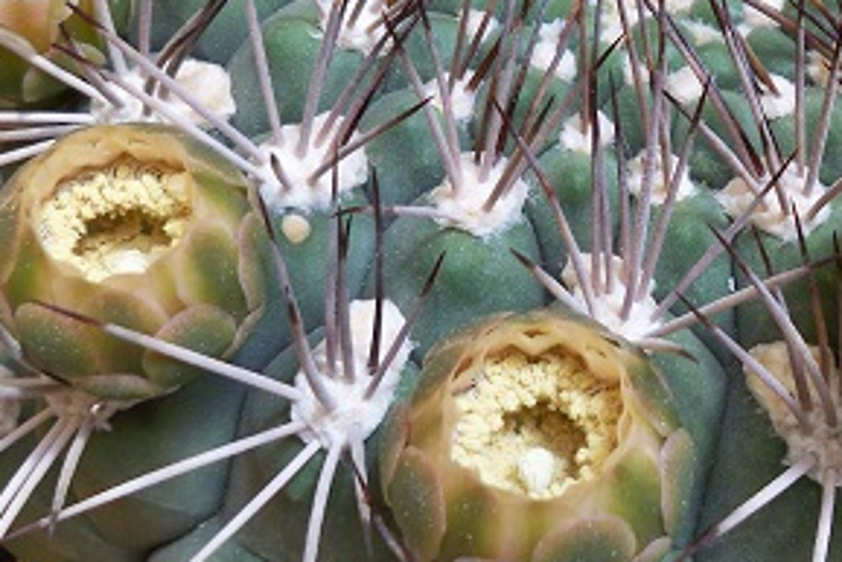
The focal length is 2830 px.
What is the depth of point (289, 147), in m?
0.338
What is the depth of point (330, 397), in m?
0.321
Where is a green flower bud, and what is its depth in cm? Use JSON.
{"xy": [540, 467], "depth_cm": 30.0}
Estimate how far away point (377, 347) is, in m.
0.318
